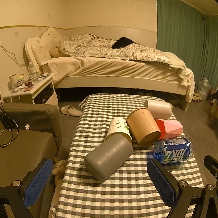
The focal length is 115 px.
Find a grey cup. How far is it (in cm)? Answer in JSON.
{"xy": [108, 159], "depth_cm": 23.1}
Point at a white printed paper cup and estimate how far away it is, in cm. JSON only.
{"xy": [118, 129], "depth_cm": 28.2}
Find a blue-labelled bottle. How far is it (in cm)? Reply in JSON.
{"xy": [173, 151], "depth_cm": 23.2}
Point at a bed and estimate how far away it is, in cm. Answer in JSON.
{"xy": [113, 69], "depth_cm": 113.3}
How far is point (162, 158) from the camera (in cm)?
23.8
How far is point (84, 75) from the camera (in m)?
1.189
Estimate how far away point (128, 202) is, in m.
0.208
